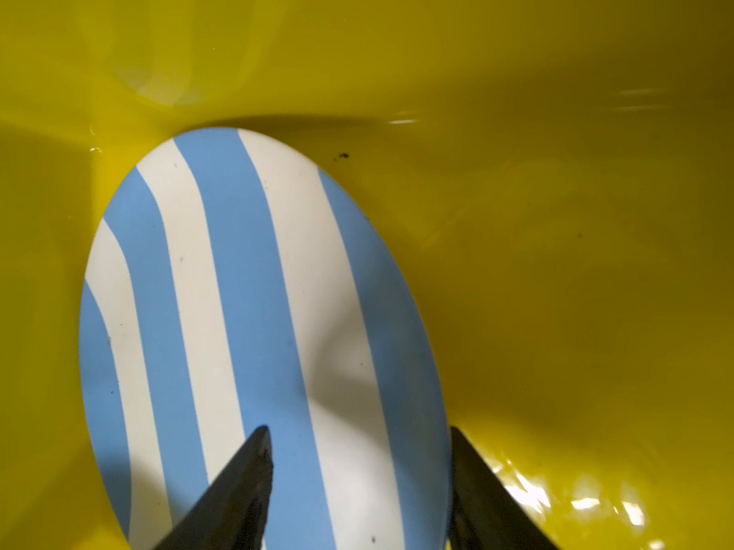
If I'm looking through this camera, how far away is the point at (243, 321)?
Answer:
12.1 cm
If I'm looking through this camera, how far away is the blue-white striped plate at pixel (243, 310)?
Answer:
12.1 cm
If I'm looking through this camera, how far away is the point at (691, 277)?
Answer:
8.7 cm
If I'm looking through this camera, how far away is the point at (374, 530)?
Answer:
10.1 cm
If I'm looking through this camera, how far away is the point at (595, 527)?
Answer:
10.0 cm
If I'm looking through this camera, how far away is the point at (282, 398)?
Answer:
11.7 cm
